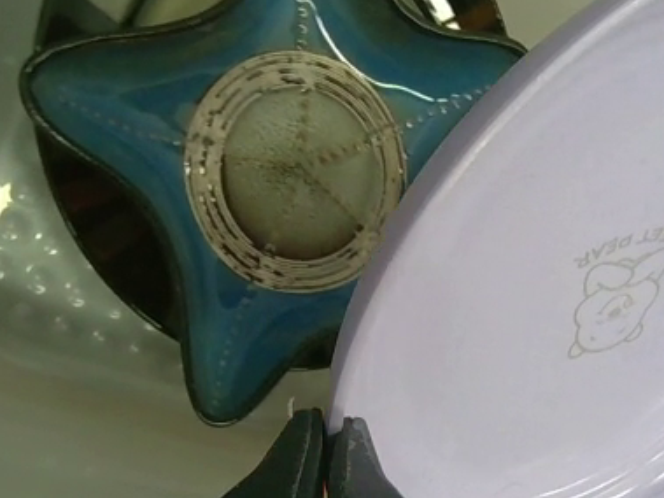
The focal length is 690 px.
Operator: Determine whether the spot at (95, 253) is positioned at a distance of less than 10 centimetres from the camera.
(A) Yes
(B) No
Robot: B
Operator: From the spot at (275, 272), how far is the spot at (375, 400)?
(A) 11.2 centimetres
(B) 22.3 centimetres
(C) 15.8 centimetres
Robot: C
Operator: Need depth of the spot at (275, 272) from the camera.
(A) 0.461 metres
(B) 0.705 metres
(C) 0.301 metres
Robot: C
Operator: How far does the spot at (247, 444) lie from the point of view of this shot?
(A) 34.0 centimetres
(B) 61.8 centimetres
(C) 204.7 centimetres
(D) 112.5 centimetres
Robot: A
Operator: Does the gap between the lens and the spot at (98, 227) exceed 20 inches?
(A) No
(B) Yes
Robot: A
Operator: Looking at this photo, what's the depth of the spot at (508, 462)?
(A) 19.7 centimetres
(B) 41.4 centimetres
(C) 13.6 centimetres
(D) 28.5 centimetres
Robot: A
